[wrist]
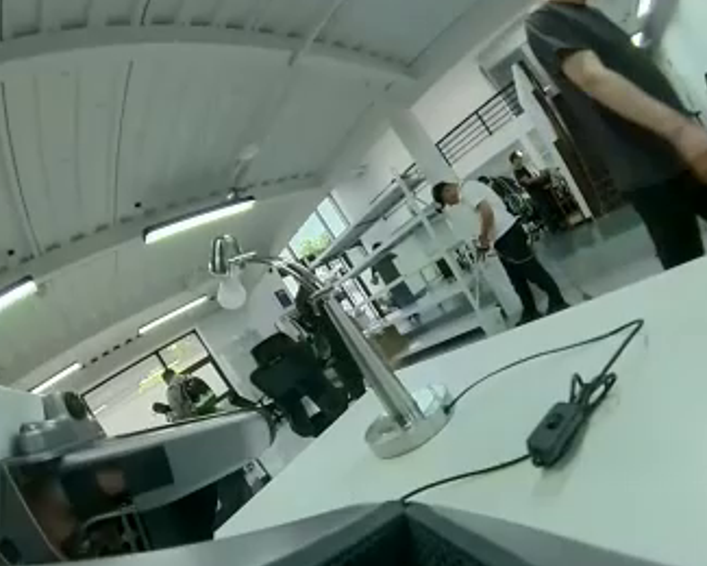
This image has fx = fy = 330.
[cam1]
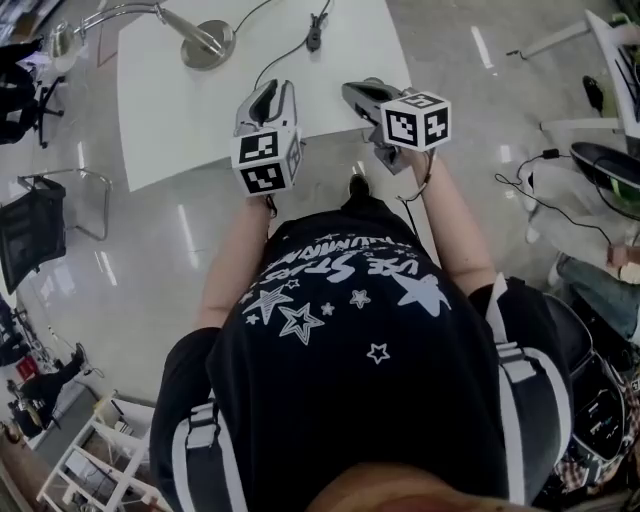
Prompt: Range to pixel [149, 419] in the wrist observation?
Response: 532.9 cm

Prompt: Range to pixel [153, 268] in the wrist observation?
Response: 408.2 cm

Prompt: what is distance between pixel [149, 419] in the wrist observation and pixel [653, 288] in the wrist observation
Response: 695.0 cm

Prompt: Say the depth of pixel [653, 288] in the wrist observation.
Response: 36.0 cm

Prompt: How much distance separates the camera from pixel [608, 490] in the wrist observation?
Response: 15.6 cm

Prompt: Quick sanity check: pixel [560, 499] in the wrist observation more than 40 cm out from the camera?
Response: No

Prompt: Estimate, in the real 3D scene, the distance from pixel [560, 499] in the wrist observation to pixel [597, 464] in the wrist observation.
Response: 4.2 cm

